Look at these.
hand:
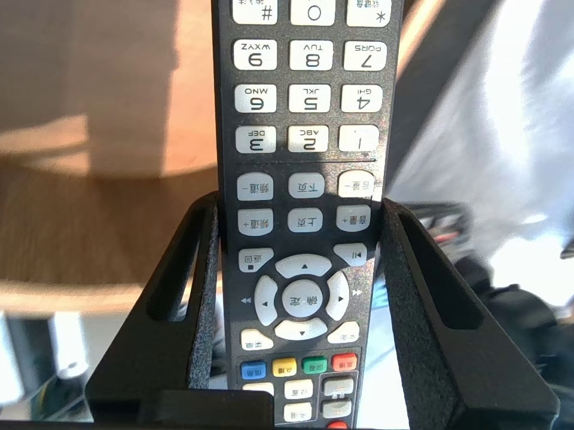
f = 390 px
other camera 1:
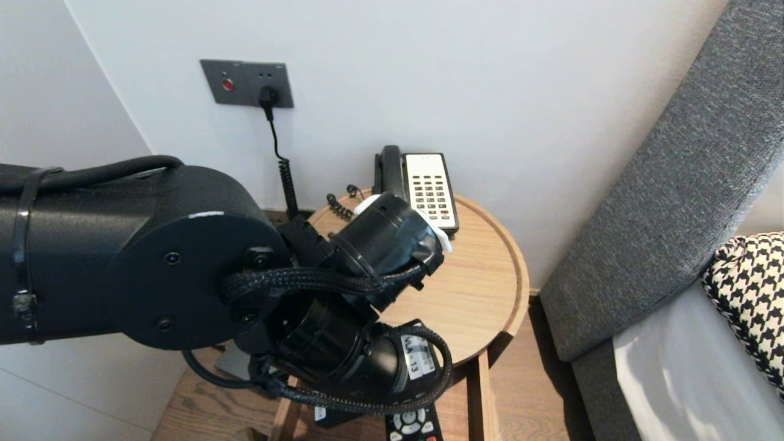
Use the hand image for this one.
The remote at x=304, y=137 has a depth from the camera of 117 mm.
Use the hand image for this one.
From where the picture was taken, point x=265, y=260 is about 127 mm away.
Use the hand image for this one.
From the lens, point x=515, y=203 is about 525 mm away.
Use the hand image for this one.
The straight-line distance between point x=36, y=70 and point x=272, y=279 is 190 mm.
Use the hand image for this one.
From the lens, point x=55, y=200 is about 233 mm away.
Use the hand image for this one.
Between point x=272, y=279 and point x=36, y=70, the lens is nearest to point x=272, y=279.
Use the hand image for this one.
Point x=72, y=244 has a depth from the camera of 214 mm.
